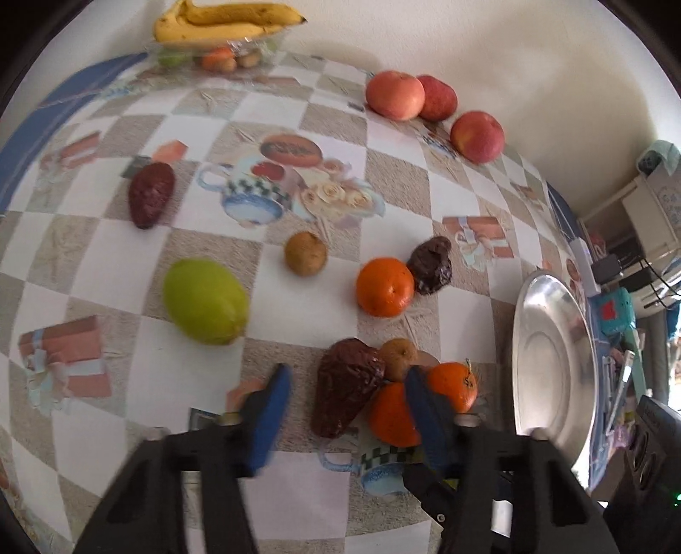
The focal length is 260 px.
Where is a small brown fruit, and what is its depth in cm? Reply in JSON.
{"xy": [306, 255], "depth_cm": 14.4}
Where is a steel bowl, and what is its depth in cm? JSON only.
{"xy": [552, 350], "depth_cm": 23.9}
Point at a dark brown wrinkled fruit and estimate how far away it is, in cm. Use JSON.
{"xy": [152, 185], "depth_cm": 11.9}
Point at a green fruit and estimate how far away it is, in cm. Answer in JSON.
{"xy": [207, 302], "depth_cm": 10.6}
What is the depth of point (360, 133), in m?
0.225
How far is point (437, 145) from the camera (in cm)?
27.7
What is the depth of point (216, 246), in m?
0.149
